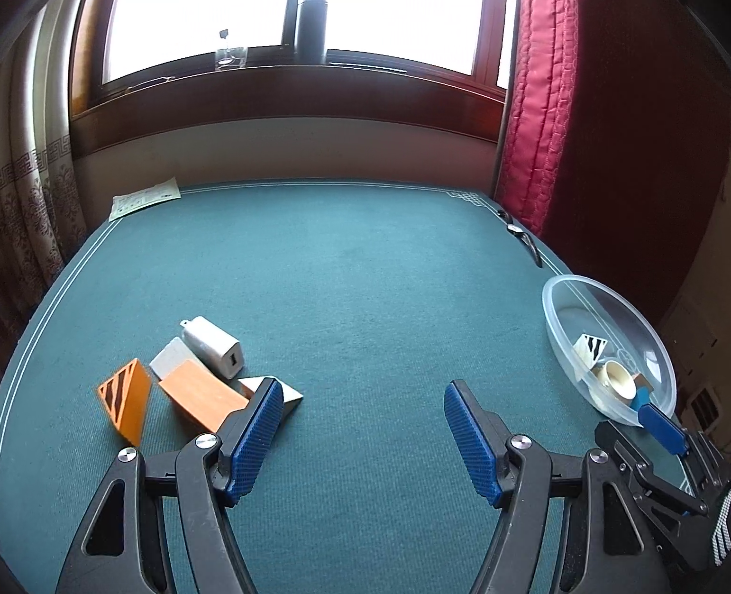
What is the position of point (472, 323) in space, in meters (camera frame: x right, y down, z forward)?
(0.105, 0.025, 0.270)

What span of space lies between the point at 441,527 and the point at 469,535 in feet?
0.065

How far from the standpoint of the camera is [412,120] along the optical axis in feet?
1.758

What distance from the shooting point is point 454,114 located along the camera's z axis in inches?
21.18

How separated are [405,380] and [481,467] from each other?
5.64 inches

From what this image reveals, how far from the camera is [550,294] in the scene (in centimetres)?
26.7

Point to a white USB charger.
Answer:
[214,347]

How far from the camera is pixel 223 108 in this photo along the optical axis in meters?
0.439

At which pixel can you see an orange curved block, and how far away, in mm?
(200, 397), 146 mm

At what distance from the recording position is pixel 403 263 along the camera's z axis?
1.093 feet

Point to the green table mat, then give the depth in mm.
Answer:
(361,278), 302 mm

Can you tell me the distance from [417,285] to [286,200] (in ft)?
0.865

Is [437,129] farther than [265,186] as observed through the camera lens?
Yes

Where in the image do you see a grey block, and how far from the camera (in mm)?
[169,361], 153 mm

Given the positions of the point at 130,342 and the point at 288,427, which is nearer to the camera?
the point at 288,427

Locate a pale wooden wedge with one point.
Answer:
[290,393]

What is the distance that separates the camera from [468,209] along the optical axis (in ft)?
1.654

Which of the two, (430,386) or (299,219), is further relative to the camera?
(299,219)

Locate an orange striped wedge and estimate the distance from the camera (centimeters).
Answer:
(127, 402), 13.1 centimeters

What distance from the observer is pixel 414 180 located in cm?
61.4

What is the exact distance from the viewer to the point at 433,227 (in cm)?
42.0

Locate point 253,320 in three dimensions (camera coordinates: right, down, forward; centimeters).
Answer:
(-9.7, 2.0, 24.0)

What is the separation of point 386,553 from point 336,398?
0.366ft
